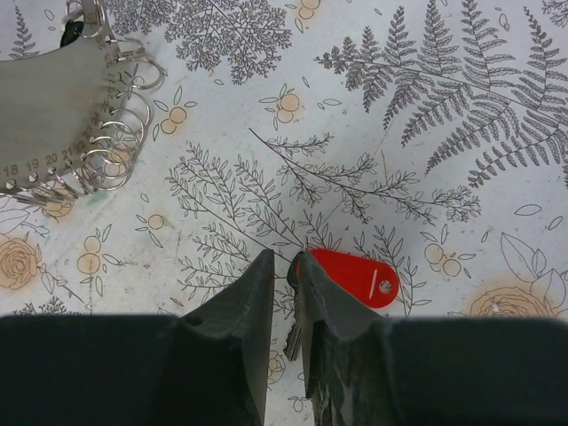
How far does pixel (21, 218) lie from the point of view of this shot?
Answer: around 19 centimeters
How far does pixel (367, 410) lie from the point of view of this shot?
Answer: around 4 centimeters
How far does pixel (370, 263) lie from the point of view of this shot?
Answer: around 16 centimeters
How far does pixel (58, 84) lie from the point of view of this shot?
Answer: around 14 centimeters
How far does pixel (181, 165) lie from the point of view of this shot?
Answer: around 18 centimeters
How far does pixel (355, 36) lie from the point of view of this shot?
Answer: around 18 centimeters
